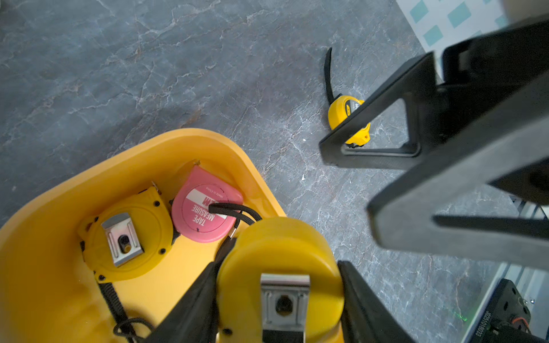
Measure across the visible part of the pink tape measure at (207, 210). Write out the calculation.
Actual size ~ 5.7 cm
Endpoints: (178, 193), (232, 225)
Size in pixels = sqrt((232 - 178)**2 + (225 - 193)**2) = 63 px
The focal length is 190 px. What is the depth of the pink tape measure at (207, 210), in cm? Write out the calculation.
Depth = focal length * actual size / size in pixels = 190 * 5.7 / 63 = 17.2 cm
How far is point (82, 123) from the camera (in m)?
0.18
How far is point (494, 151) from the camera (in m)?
0.05
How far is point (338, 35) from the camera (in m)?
0.32
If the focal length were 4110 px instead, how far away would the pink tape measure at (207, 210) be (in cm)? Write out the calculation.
Depth = focal length * actual size / size in pixels = 4110 * 5.7 / 63 = 371.9 cm
